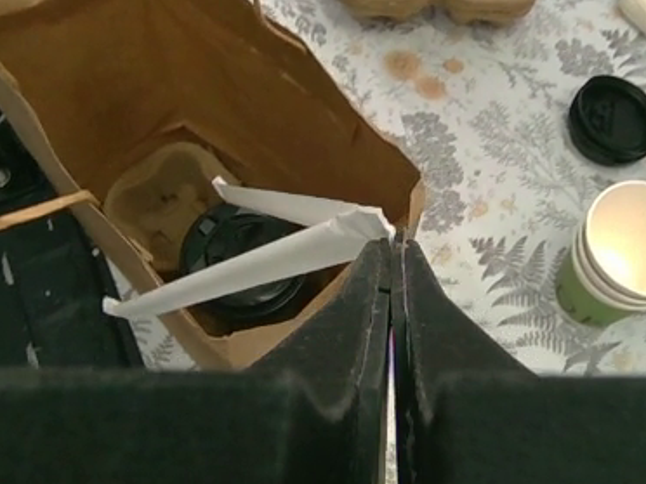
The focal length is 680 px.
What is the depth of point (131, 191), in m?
0.590
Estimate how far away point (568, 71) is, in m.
0.730
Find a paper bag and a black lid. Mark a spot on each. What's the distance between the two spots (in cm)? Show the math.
Paper bag: pixel (134, 54), depth ≈ 49.1 cm
Black lid: pixel (613, 117), depth ≈ 67.5 cm
Gap in the image plane ≈ 40.5 cm
Depth gap = 67.5 - 49.1 = 18.4 cm
Distance = √(gap in the image plane² + depth gap²) = √(40.5² + 18.4²) = 44.5 cm
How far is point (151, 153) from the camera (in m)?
0.596
